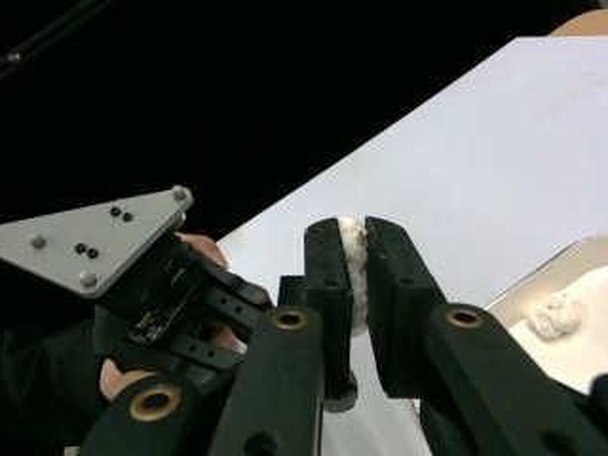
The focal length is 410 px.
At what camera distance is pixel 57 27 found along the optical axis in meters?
0.91

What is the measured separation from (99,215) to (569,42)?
50.5cm

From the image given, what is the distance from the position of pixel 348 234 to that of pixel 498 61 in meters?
0.50

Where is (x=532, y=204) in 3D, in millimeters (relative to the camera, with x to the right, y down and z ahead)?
(166, -17, 293)

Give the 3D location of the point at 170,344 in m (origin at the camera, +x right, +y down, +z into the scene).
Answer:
(-0.066, 0.058, 0.205)

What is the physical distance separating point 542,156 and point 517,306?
160 mm

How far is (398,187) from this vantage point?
1.342ft

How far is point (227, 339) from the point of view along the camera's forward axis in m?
0.23

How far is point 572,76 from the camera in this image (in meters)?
0.39

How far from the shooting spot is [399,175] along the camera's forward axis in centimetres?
42.5

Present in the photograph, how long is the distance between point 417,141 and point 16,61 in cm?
93.0

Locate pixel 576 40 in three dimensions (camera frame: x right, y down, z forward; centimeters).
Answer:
(29.9, -20.5, 44.1)

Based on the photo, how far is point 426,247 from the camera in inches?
12.54

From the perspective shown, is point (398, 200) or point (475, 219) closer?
point (475, 219)

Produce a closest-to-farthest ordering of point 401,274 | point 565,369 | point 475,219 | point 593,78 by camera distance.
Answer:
point 401,274
point 565,369
point 475,219
point 593,78

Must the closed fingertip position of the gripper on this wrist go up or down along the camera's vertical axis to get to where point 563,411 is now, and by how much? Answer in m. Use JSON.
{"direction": "down", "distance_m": 0.016}

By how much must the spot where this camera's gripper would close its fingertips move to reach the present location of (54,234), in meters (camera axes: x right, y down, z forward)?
(-0.116, -0.004, 0.063)

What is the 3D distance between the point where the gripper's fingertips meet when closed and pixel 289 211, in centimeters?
38.8

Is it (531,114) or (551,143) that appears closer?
(551,143)

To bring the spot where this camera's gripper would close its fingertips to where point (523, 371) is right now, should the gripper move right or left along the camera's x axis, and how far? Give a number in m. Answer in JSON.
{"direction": "right", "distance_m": 0.019}

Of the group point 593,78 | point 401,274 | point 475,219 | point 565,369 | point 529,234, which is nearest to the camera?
point 401,274

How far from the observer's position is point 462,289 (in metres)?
0.27

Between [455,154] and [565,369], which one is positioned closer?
[565,369]

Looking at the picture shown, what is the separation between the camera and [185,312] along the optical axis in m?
0.21

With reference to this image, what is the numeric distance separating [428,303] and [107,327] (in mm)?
181

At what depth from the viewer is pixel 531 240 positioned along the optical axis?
26.8cm

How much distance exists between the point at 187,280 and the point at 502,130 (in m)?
0.32
